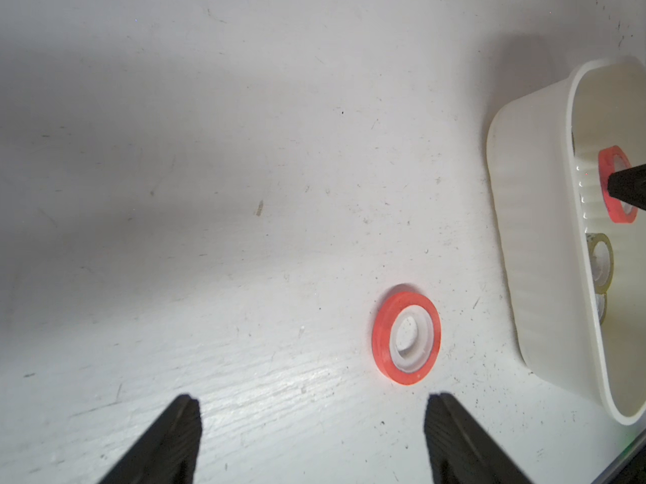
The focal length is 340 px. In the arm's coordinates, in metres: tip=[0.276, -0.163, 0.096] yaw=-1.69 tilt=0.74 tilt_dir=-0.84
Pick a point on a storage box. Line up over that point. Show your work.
Storage box: at (529, 243)
Going straight down, the gripper lands at: (228, 334)
Offset right in the image ≈ 0.210 m
Offset up in the image ≈ 0.040 m
Image right, in the arm's axes = (cos(yaw), sin(yaw)) = (cos(-1.69), sin(-1.69)) = (-0.119, -0.993)
Image up, in the arm's axes = (-sin(yaw), cos(yaw)) = (0.993, -0.119)
Move = offset right × image right + offset up × image up = 0.210 × (-0.119, -0.993) + 0.040 × (0.993, -0.119) = (0.015, -0.213) m
Goal = tip + move = (0.276, -0.163) + (0.015, -0.213) = (0.291, -0.376) m
Distance to move = √(0.015² + (-0.213)²) = 0.214 m
Already lined up (within 0.02 m)? 0.214 ≥ 0.02, so no
